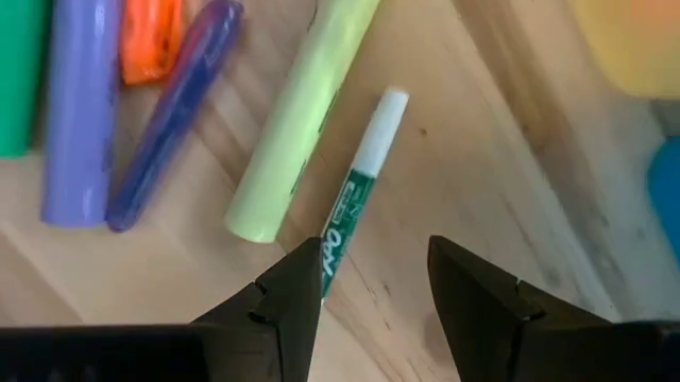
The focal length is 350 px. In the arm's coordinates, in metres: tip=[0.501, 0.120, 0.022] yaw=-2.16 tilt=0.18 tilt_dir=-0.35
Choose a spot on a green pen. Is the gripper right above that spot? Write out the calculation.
Green pen: pixel (356, 207)
Where the gripper would land: (371, 230)
Error right in the image: about -0.006 m
Error up in the image: about 0.011 m
Image right, in the arm's axes = (cos(yaw), sin(yaw)) = (cos(-2.16), sin(-2.16)) = (-0.556, -0.831)
Image up, in the arm's axes = (-sin(yaw), cos(yaw)) = (0.831, -0.556)
Move = error right * image right + error up * image up = -0.006 * (-0.556, -0.831) + 0.011 * (0.831, -0.556) = (0.012, -0.001) m
New position = tip + move = (0.501, 0.120) + (0.012, -0.001) = (0.513, 0.119) m
Length of the move = sqrt(0.012^2 + (-0.001)^2) = 0.012 m
Lined up (within 0.02 m)? 0.012 < 0.02, so yes
